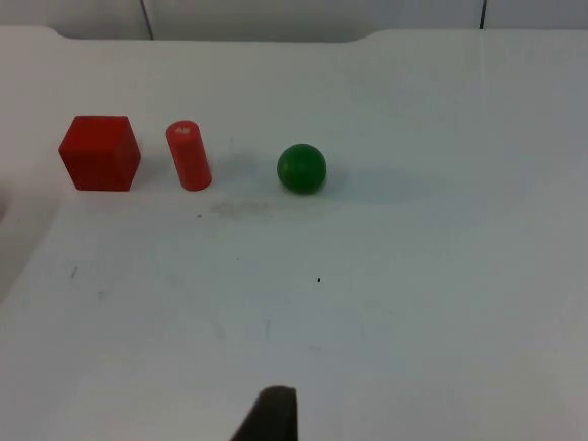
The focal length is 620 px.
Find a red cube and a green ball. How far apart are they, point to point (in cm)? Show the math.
Red cube: pixel (97, 149), depth ≈ 54.1 cm
Green ball: pixel (300, 164), depth ≈ 54.0 cm
Gap in the image plane ≈ 17.7 cm
Depth gap = 54.1 - 54.0 = 0.1 cm
Straight-line distance = sqrt(gap in the image plane^2 + depth gap^2) = sqrt(17.7^2 + 0.1^2) = 17.7 cm
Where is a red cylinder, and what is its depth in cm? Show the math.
Location: (184, 134)
Opposite edges: (179, 121), (199, 189)
Size in pixels = sqrt((199 - 179)^2 + (189 - 121)^2) = 71 px
True size ≈ 6.4 cm
Depth = focal length * true size / size in pixels = 620 * 6.4 / 71 = 55.9 cm
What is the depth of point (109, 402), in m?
0.436
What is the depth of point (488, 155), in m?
0.586
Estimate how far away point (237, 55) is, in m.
0.719
